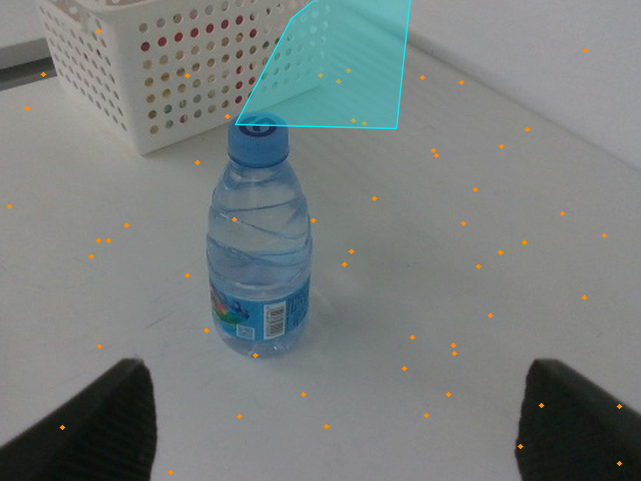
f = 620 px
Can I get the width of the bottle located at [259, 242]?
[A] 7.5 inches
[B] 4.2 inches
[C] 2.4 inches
C
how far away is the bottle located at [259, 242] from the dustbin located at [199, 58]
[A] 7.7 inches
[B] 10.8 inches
B
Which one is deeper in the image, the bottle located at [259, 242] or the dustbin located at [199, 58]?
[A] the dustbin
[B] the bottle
A
